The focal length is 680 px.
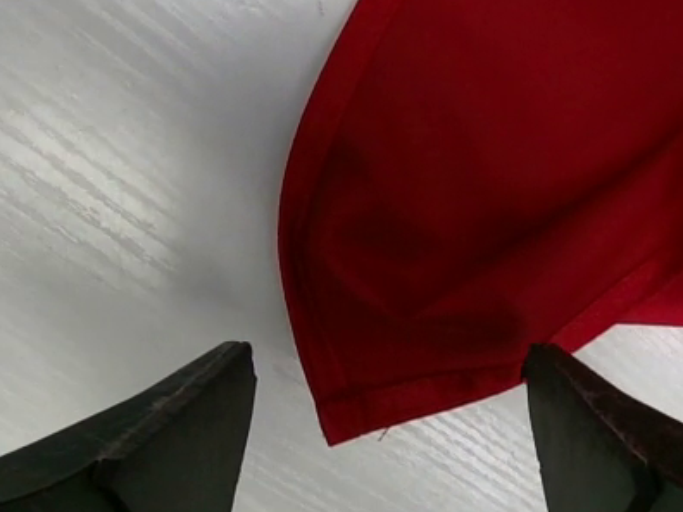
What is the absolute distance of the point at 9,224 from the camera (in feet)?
0.52

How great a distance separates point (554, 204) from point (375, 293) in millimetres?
49

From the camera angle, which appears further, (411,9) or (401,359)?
(401,359)

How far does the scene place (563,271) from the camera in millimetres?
162

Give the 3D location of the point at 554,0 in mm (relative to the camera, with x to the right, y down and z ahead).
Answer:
(48, -57, 148)

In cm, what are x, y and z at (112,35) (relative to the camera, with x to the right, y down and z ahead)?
(-4.7, -4.6, 14.7)

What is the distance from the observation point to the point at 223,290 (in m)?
0.17

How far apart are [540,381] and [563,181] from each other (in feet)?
0.17

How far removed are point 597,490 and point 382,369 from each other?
8.3cm

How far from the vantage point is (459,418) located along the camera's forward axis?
17.9 centimetres

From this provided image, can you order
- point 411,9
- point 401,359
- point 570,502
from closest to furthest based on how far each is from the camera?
point 570,502
point 411,9
point 401,359

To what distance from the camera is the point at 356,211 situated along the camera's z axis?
6.30 inches

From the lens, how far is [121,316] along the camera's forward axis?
0.17m

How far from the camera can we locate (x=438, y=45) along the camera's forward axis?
150 millimetres

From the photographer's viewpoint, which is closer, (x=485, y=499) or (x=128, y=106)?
(x=128, y=106)

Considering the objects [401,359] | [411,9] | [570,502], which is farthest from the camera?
[401,359]

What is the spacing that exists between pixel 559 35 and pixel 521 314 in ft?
0.22

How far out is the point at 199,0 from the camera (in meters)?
0.15

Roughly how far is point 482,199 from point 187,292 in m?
0.07

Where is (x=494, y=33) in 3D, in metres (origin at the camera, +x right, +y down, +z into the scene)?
(0.034, -0.050, 0.149)

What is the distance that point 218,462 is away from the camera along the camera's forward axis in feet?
0.41

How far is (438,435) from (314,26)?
108mm
